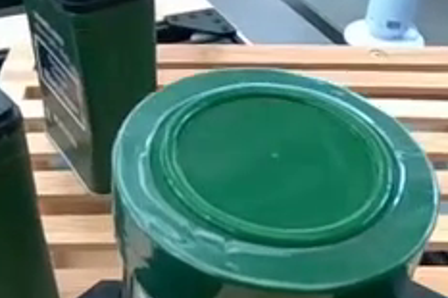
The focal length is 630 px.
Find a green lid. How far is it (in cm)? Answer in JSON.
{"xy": [277, 189], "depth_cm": 8.2}
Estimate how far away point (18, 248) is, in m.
0.166
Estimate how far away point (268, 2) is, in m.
2.652
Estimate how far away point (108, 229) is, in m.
0.227
